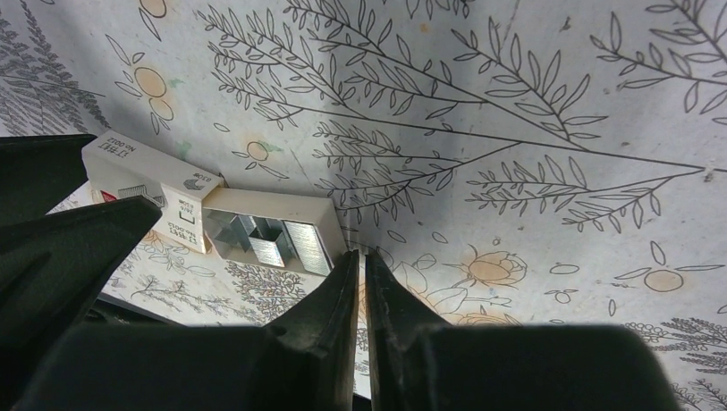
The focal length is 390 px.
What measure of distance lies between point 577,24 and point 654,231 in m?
0.060

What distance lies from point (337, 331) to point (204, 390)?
0.174 feet

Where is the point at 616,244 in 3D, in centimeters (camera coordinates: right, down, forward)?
(7.1, 1.1, 10.8)

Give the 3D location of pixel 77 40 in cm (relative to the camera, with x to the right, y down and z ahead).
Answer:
(-9.8, -5.7, 13.2)

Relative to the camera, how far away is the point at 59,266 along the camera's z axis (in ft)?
0.417

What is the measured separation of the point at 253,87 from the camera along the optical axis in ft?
0.388

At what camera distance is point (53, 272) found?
127 mm

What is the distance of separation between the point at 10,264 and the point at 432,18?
138 mm

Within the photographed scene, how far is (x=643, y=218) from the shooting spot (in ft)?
0.328

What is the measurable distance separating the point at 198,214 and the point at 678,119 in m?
0.146

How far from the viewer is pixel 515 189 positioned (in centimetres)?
10.9

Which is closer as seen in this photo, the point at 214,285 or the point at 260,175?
the point at 260,175

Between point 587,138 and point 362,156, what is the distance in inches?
2.40

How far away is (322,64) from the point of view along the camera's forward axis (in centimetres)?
10.5

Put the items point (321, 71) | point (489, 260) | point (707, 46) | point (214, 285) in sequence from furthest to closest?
point (214, 285) > point (489, 260) > point (321, 71) > point (707, 46)

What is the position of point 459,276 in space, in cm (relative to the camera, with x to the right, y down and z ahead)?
(3.5, 2.6, 14.0)

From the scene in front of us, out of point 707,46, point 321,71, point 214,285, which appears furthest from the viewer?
point 214,285

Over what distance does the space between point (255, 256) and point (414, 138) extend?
85 millimetres

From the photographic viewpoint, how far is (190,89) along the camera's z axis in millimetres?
128

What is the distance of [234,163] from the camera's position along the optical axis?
0.144 meters

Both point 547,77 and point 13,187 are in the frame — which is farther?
point 13,187

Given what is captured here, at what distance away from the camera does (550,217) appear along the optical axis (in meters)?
0.110
